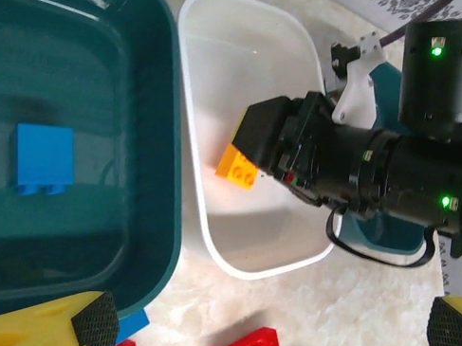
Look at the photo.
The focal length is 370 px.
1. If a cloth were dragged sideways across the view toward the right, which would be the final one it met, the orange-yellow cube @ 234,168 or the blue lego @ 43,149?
the orange-yellow cube
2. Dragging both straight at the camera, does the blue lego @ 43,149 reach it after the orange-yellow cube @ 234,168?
no
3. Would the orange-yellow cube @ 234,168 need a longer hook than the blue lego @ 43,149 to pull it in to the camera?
yes
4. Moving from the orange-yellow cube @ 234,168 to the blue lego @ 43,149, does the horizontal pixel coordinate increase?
no
